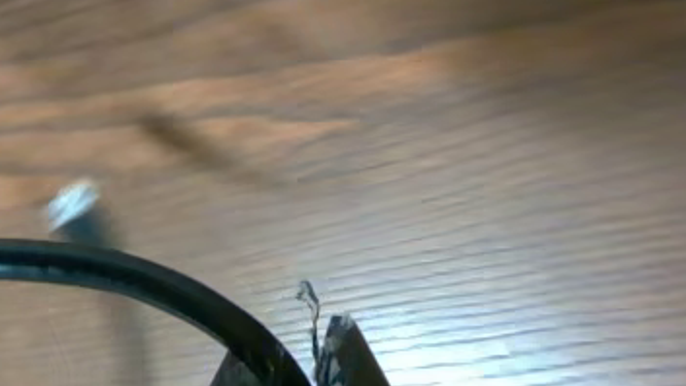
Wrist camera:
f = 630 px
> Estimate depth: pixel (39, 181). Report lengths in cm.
24.9 cm
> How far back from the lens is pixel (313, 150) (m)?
0.220 m
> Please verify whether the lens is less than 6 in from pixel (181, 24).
No
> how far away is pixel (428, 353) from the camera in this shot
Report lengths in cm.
21.4 cm
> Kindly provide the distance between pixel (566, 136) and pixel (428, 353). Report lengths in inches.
3.3 in
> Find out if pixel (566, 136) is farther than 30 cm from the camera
No
